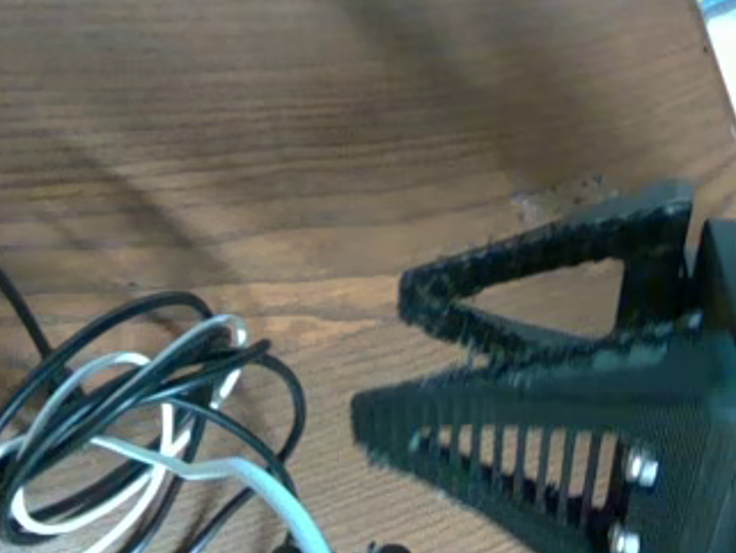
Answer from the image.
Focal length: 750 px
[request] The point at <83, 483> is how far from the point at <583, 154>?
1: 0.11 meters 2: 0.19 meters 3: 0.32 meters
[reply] 3
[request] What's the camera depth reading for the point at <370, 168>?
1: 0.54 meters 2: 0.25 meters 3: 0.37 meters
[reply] 3
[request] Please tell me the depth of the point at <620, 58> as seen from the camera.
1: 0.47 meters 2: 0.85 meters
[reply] 1
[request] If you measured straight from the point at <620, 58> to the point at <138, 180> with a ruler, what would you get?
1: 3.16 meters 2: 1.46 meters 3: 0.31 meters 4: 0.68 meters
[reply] 3
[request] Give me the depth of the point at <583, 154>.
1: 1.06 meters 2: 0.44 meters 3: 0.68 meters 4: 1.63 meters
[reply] 2
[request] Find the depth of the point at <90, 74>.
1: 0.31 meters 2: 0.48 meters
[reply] 1
